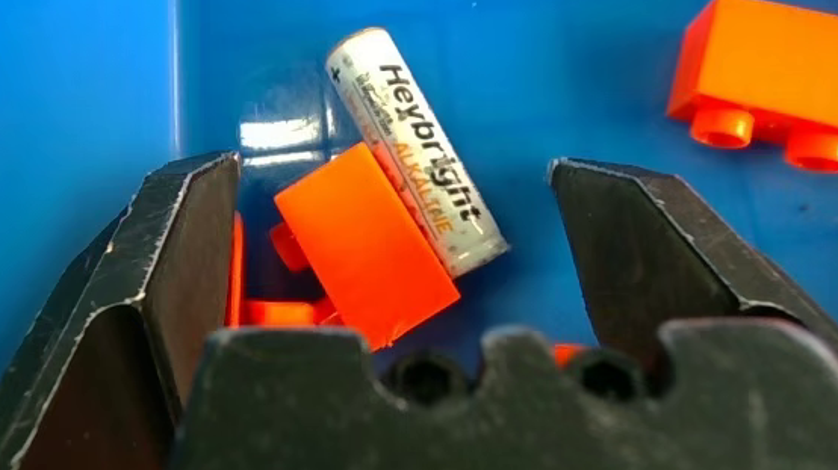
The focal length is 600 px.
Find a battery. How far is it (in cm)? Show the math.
Location: (418, 170)
Opposite edges: (349, 38), (478, 267)
Size in the image = sqrt((478 - 349)^2 + (267 - 38)^2) = 263 px
True size ≈ 5.3 cm
Distance from the camera = focal length * true size / size in the image = 600 * 5.3 / 263 = 12.1 cm
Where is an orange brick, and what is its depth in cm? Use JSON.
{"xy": [365, 244], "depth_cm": 10.8}
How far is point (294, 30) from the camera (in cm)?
13.6
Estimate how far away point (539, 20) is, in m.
0.129
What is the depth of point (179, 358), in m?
0.067
